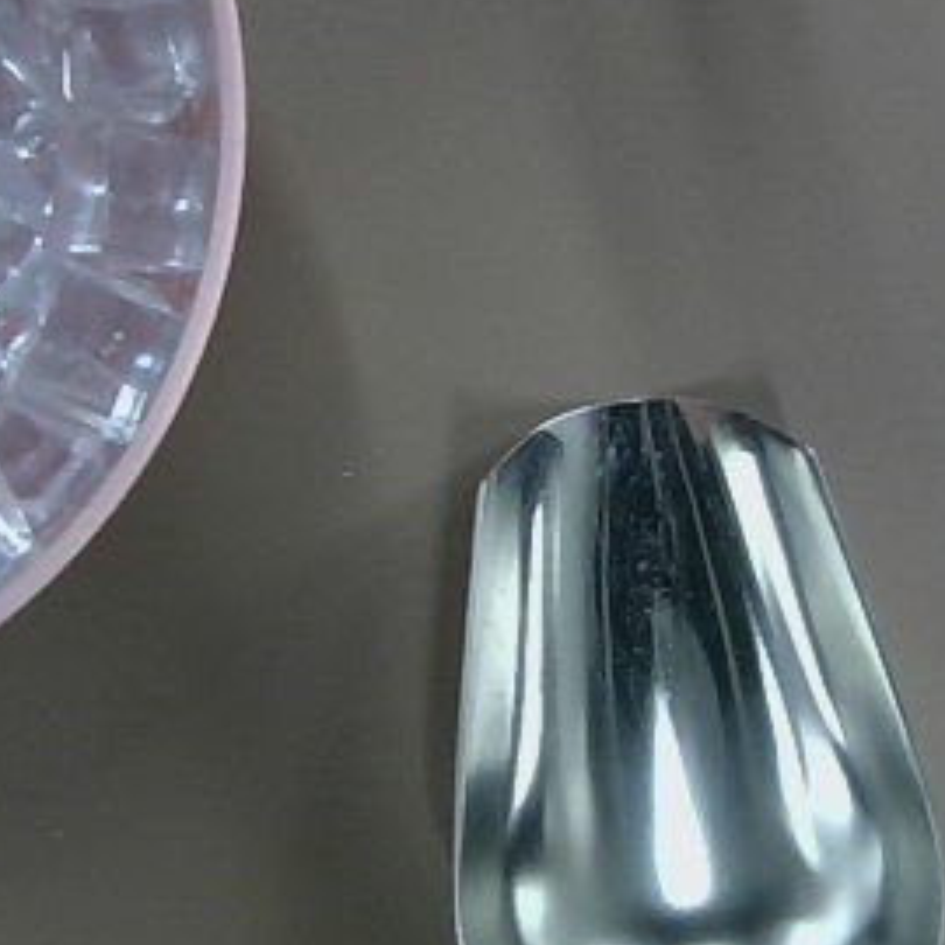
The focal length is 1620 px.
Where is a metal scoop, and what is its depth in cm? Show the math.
Pixel: (701, 876)
Endpoints: (456, 857), (939, 857)
Size in the image = 939 − 456 = 483 px
Real size ≈ 9.6 cm
Distance = focal length × real size / size in the image = 1620 × 9.6 / 483 = 32.2 cm
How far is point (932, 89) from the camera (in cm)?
34.6
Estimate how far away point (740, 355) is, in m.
0.348
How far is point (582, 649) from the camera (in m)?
0.328
